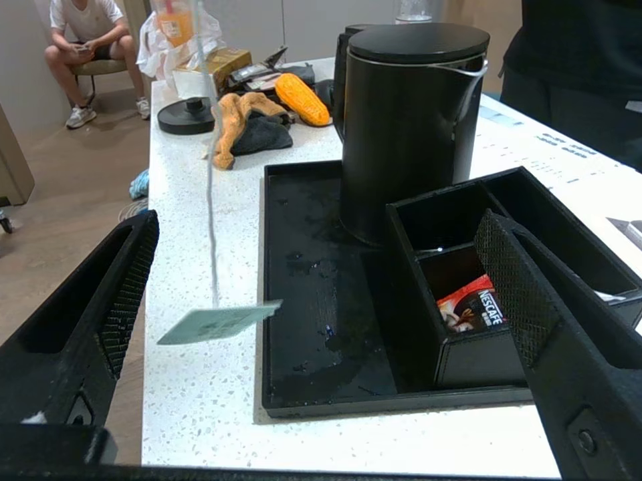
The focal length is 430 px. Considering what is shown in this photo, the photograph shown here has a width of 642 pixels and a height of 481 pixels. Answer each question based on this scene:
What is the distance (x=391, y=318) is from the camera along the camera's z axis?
0.363 metres

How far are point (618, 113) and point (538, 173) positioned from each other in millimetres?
258

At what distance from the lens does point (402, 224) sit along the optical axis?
0.410 meters

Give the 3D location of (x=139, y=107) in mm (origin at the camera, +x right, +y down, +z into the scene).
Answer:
(-1410, -1035, 3246)

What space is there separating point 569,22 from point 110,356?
0.840m

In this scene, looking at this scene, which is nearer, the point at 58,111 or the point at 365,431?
the point at 365,431

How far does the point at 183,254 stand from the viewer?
1.521 ft

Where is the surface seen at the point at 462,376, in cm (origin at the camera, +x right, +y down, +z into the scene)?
(9.3, 9.0, 29.4)

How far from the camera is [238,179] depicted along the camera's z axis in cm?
59.4

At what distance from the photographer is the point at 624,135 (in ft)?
2.312

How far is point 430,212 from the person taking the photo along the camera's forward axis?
40.4cm

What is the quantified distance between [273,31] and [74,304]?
78.35 inches

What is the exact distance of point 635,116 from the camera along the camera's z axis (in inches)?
27.05

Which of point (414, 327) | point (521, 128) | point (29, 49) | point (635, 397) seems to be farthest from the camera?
point (29, 49)

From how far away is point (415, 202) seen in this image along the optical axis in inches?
15.58

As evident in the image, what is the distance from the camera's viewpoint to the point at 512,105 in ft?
2.782

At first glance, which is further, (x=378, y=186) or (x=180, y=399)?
(x=378, y=186)

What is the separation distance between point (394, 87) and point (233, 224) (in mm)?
247

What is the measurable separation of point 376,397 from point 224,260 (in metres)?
0.224

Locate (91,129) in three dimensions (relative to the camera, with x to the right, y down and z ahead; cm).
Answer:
(-171.2, -83.3, 308.3)

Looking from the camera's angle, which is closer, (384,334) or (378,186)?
(384,334)

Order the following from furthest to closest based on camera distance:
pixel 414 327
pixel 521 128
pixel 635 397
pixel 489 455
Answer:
pixel 521 128 → pixel 414 327 → pixel 489 455 → pixel 635 397

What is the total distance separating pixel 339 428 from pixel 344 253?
19.0 cm
